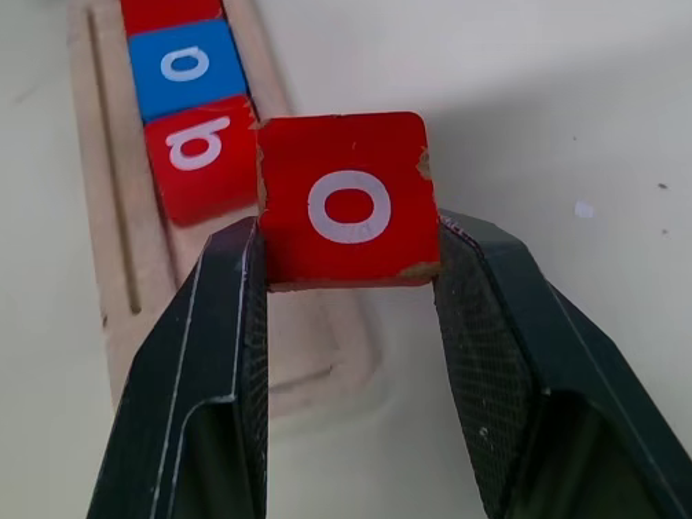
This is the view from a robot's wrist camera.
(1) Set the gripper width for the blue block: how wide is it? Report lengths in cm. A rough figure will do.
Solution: ~3cm
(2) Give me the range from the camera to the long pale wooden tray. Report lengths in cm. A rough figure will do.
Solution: ~13cm
